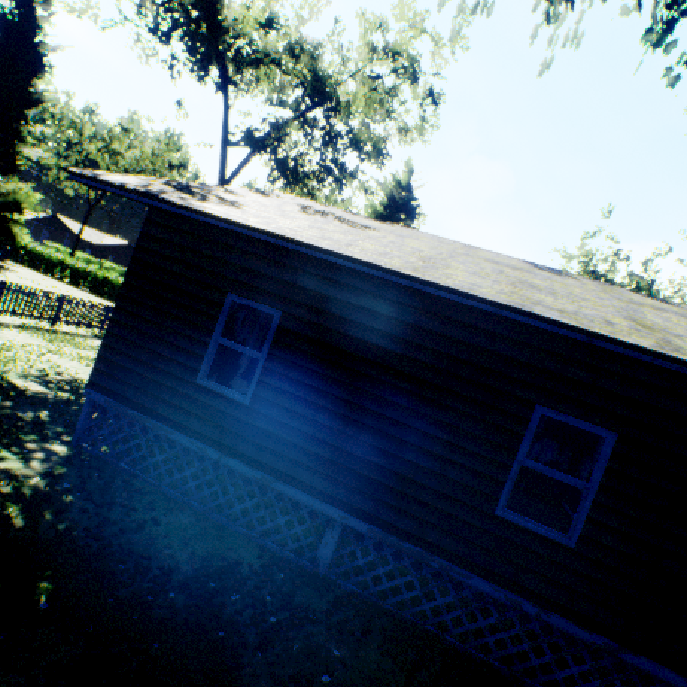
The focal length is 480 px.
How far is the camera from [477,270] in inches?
304

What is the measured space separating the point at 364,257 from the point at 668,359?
3.55 m

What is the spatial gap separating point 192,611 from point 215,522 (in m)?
2.37

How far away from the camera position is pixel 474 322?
22.3 feet

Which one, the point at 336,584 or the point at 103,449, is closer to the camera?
the point at 336,584

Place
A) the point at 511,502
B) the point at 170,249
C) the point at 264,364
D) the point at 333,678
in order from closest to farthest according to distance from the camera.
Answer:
the point at 333,678 < the point at 264,364 < the point at 170,249 < the point at 511,502

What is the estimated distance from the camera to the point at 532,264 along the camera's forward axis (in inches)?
447

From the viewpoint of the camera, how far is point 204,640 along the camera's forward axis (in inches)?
189

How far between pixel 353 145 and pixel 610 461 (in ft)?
61.2

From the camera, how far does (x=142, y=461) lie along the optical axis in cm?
890

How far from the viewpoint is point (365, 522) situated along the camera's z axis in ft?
22.8

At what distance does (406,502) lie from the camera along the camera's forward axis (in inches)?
268

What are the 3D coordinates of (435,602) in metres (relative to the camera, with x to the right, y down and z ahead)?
(1.30, 3.66, 6.66)

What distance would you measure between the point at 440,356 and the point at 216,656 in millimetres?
4537

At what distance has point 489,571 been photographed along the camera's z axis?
21.1 feet

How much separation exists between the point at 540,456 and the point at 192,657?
13.5 metres

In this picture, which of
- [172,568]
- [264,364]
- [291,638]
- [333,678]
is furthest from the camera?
[264,364]

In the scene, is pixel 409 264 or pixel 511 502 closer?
pixel 409 264

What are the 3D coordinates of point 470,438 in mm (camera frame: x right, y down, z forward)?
(1765, 1340, 6673)

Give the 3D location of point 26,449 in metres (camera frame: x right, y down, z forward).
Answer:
(-5.19, 1.74, 7.64)

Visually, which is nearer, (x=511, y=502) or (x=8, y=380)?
(x=8, y=380)

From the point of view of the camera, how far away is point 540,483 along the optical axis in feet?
50.9

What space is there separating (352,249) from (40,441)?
6.33 m
